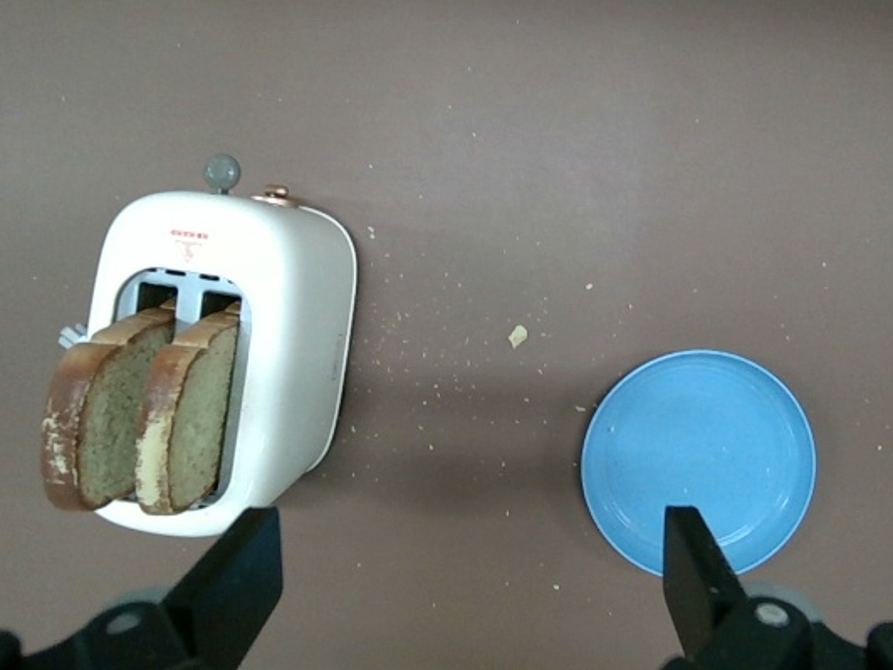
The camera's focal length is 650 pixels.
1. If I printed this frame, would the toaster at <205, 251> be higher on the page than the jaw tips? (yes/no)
Yes.
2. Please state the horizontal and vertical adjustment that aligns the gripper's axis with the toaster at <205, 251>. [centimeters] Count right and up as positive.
-18.5, 5.6
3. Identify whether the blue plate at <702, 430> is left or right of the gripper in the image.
right
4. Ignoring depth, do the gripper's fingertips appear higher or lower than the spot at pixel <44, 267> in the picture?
Lower.
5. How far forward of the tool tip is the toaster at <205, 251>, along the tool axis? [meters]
0.247
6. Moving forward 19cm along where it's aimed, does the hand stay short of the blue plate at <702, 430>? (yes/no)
Yes.
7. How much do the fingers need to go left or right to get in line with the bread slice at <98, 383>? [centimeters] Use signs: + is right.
-21.5
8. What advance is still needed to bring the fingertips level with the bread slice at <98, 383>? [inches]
7.2
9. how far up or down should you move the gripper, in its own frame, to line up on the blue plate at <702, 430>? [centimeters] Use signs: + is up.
-10.7
